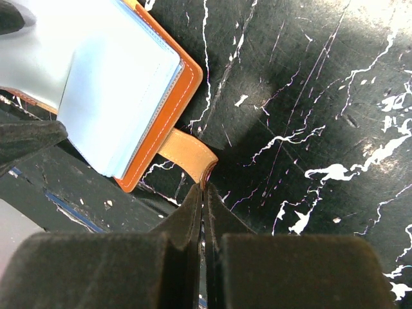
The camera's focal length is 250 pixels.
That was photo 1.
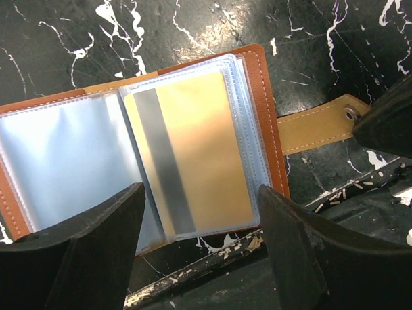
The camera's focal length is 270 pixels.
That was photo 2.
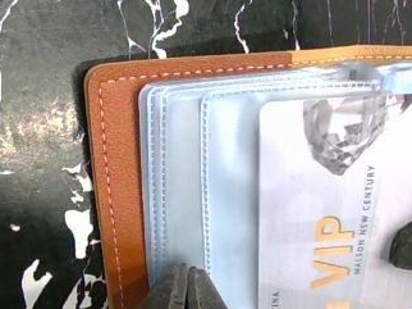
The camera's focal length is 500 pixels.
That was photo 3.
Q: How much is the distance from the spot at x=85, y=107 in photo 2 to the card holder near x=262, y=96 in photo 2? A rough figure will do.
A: 4 inches
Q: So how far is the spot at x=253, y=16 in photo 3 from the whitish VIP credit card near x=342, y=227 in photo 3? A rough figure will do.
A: 3 inches
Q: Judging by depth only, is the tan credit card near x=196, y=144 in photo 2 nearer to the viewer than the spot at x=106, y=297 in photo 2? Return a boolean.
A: false
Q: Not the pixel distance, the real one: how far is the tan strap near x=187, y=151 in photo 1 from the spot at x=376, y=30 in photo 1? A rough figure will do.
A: 4 inches
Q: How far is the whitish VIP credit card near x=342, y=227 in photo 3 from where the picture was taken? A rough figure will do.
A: 6 inches
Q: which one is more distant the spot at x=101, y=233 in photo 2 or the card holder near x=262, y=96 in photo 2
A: the card holder near x=262, y=96 in photo 2
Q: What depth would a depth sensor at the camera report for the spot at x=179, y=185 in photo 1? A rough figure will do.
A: 7 inches
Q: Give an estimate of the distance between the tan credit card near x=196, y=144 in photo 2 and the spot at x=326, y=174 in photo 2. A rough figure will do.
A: 3 inches
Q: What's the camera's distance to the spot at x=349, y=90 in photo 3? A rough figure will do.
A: 5 inches
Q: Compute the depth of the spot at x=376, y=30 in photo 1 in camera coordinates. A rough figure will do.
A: 4 inches
